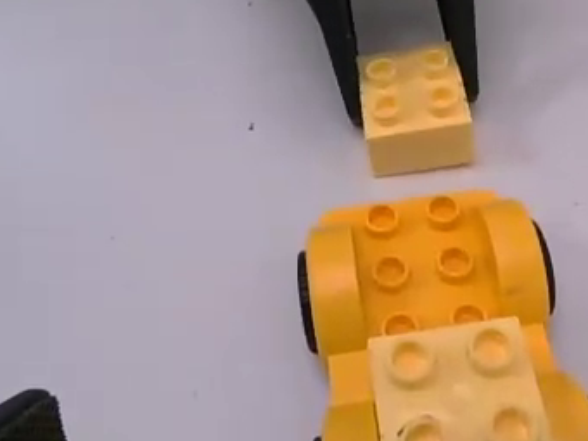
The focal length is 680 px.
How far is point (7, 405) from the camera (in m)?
0.09
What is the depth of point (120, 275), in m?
0.20
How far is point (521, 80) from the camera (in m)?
0.24
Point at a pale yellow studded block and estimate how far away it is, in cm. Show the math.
Location: (417, 116)
Opposite edges: (405, 53), (425, 169)
Size in pixels = sqrt((425 - 405)^2 + (169 - 53)^2) = 118 px
Actual size: about 3.8 cm
Distance from the camera = focal length * actual size / size in pixels = 680 * 3.8 / 118 = 21.9 cm
